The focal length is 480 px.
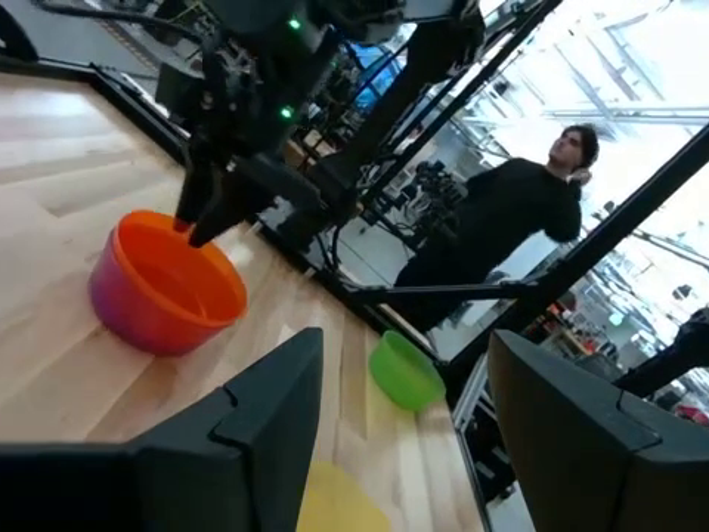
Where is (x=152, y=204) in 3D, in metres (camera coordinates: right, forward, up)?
(-0.233, 0.561, 0.071)

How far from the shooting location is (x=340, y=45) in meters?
0.349

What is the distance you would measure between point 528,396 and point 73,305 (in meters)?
0.349

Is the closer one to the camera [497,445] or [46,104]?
[46,104]

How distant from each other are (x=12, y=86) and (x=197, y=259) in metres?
0.306

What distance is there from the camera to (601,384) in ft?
0.251

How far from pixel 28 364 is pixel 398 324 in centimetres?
62.6

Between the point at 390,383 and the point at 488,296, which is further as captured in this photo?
the point at 488,296

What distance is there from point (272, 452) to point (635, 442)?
0.048 m

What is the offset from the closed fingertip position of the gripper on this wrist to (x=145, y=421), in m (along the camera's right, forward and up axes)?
(-0.149, 0.202, -0.081)

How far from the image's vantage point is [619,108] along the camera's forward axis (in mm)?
4129

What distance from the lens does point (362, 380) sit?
614 millimetres

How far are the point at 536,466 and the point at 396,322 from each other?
0.768 metres

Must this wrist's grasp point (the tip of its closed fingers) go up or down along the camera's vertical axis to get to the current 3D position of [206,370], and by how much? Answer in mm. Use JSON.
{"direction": "down", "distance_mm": 66}

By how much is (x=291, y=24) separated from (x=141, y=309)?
22.3 cm

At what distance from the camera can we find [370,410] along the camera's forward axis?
56.4cm

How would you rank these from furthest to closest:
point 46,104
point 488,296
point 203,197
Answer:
point 488,296, point 46,104, point 203,197

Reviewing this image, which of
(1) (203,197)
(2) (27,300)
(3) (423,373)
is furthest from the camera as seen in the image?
(3) (423,373)

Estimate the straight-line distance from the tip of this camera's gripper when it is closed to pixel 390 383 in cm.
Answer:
54.5

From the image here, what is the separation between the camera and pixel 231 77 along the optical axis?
343 millimetres

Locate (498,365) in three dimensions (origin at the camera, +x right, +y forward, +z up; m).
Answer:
(0.030, 0.098, -0.021)

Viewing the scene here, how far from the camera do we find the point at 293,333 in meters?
0.572

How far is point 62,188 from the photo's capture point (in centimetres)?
44.9

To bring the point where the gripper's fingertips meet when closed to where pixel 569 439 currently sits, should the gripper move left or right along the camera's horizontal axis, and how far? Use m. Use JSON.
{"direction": "right", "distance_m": 0.019}

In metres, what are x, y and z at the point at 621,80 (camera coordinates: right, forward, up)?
(2.323, 4.065, 1.614)

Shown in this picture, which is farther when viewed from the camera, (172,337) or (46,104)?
(46,104)

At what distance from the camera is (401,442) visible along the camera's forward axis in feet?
1.829
